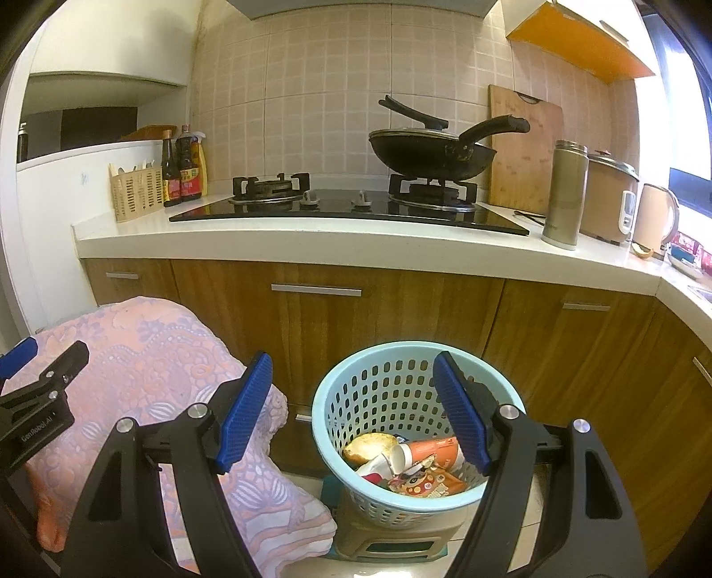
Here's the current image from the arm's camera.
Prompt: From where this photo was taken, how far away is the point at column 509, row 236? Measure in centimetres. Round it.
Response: roughly 40 cm

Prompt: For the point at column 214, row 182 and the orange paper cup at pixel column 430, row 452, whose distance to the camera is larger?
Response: the point at column 214, row 182

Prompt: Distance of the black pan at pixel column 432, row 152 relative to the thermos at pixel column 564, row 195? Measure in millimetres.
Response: roughly 271 mm

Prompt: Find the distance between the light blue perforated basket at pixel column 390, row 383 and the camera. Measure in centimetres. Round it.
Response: roughly 43 cm

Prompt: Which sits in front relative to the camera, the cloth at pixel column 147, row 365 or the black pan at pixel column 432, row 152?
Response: the cloth

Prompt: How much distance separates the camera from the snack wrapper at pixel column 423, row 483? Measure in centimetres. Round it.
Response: roughly 33 cm

